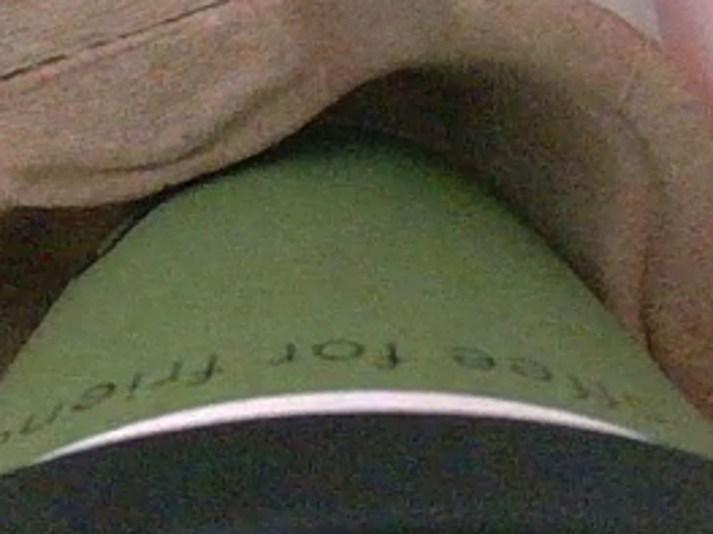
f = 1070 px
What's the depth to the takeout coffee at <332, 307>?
Estimated at 7.6cm.
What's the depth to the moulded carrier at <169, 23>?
Estimated at 11.3cm.
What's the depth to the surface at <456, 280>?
Estimated at 8.5cm.
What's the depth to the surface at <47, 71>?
Estimated at 11.4cm.
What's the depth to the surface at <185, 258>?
Estimated at 9.2cm.
